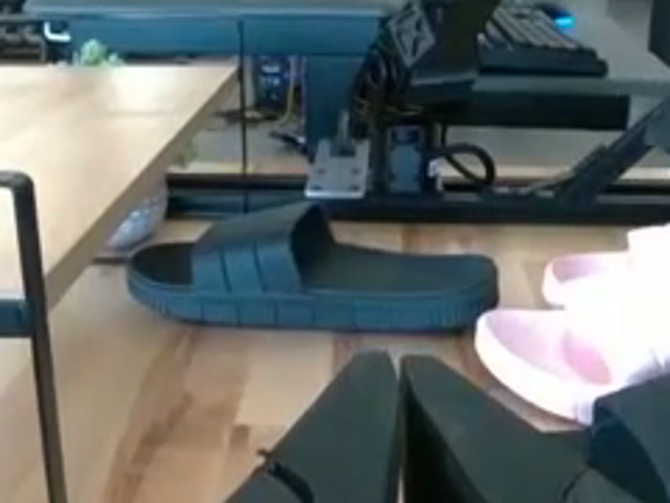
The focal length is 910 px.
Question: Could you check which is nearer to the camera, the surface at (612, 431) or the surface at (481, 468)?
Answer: The surface at (481, 468).

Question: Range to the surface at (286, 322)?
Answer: Approx. 0.552 m.

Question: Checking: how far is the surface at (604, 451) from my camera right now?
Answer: Approx. 0.362 m.

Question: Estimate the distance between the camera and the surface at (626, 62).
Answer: Approx. 1.084 m.

